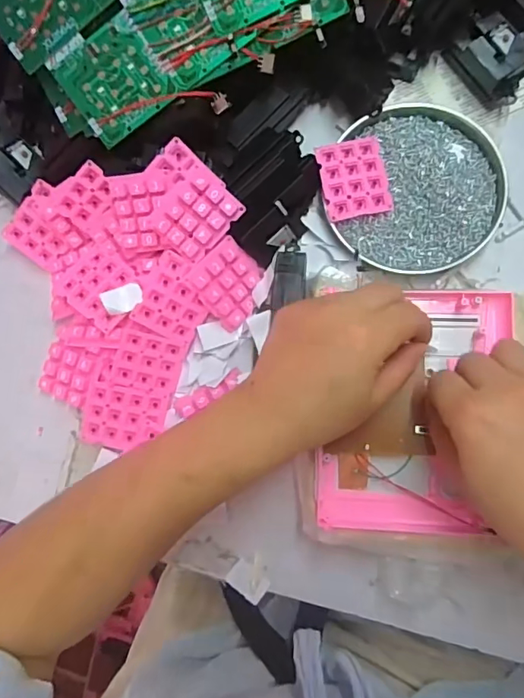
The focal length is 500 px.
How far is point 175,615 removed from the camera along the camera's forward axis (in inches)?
18.63

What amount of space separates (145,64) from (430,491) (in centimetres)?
37.1

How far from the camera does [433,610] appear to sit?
367mm

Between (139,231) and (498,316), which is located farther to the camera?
(139,231)

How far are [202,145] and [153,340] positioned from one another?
15.8 cm

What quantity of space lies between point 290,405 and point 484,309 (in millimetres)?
166

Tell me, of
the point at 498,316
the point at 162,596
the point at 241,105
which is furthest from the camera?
the point at 162,596

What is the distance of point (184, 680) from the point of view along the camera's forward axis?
429 millimetres

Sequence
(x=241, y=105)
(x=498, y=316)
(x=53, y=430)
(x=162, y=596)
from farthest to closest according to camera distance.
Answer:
(x=162, y=596) → (x=53, y=430) → (x=241, y=105) → (x=498, y=316)

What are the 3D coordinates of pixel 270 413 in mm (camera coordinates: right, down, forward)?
(6, 36, 290)

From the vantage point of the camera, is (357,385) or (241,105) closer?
(357,385)

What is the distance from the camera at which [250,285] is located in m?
0.397

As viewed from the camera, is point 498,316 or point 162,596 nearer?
point 498,316

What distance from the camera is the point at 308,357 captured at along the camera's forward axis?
288 millimetres

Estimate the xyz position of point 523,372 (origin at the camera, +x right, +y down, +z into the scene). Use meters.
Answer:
(0.143, 0.012, 0.271)

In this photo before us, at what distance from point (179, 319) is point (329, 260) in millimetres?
126

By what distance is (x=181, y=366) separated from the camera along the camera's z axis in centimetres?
40.6

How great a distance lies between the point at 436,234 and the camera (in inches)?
15.02

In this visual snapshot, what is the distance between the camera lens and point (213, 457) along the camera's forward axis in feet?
0.952

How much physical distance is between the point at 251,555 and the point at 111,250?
261mm

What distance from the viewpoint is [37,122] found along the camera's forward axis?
436 millimetres

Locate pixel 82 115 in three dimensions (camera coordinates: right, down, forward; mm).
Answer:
(-139, -182, 387)

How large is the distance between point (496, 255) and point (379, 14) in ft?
0.651
